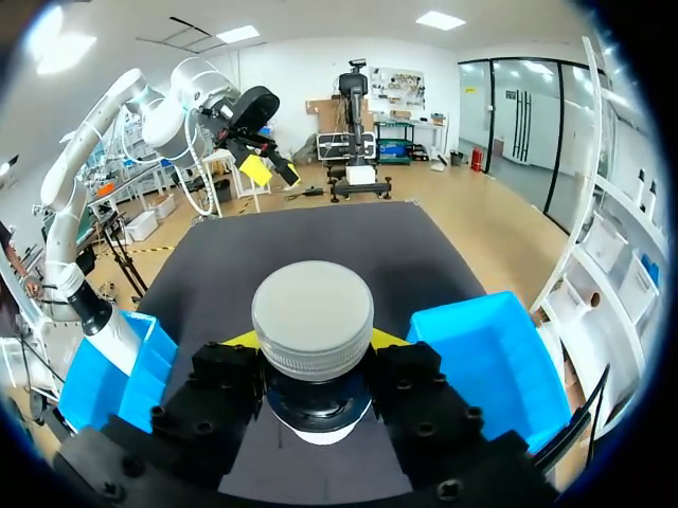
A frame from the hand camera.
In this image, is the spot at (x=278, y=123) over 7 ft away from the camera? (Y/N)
Y
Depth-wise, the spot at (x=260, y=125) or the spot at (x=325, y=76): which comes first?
the spot at (x=260, y=125)
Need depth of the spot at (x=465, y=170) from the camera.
10.8 ft
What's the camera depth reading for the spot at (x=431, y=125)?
11.3 ft
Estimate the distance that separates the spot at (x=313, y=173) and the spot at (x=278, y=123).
4.5 ft
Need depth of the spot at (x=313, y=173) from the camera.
10.7 ft
